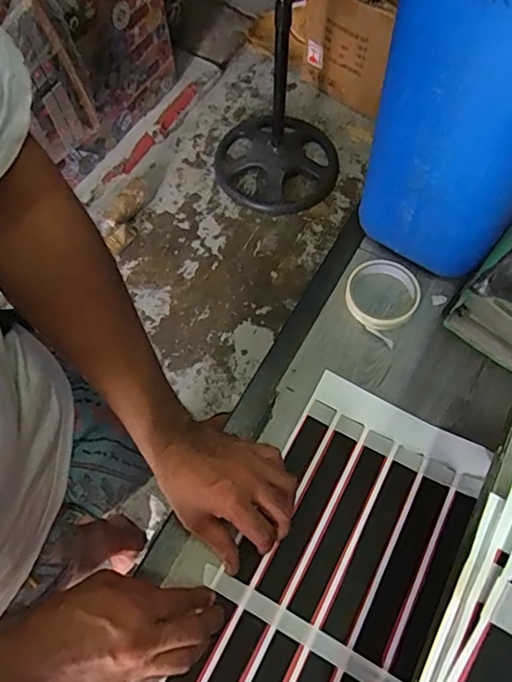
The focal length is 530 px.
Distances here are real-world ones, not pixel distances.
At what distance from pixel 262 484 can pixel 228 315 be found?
1.106 meters

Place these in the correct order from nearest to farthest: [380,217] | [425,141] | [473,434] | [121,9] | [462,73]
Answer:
[462,73], [425,141], [473,434], [380,217], [121,9]

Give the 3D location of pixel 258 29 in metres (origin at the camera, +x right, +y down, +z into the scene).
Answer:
(0.010, -1.286, 2.153)

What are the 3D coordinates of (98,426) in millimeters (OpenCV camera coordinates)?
(-177, 96, 609)

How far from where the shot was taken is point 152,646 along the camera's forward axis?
44.0 centimetres

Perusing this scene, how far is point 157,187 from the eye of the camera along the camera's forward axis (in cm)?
180.8

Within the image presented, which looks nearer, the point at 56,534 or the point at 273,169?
the point at 56,534

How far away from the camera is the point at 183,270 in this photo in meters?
1.657

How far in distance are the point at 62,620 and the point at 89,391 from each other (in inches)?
9.63

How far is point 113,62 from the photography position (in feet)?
5.419

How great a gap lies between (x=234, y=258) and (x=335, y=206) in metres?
0.394

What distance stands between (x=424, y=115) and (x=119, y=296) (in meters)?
0.332

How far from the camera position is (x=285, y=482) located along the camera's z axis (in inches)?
20.30

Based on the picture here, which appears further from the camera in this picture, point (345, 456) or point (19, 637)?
point (345, 456)

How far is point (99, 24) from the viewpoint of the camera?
1.554 meters

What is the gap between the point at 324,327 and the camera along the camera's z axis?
0.655 meters

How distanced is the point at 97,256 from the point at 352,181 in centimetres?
156.0

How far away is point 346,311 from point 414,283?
97 millimetres

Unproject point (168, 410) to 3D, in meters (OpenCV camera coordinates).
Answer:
(-0.080, 0.064, 0.492)

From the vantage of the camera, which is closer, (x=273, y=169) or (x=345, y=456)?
(x=345, y=456)

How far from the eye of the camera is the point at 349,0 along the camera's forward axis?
1683mm

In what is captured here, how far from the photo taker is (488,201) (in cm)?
50.2

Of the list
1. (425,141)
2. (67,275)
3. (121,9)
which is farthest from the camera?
(121,9)
